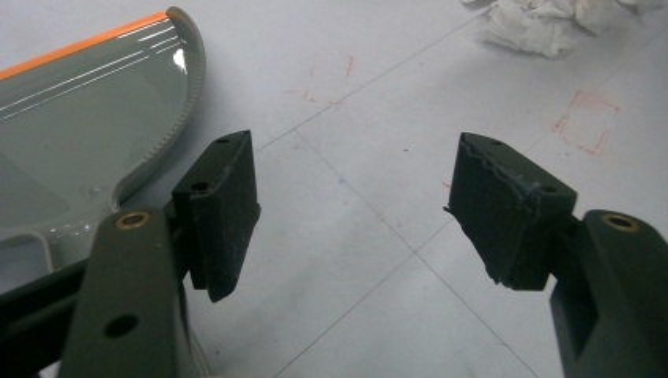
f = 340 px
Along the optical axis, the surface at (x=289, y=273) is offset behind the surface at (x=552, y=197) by 0.078m.
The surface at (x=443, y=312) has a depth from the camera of 0.144m.
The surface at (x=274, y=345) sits 0.137m from the camera.
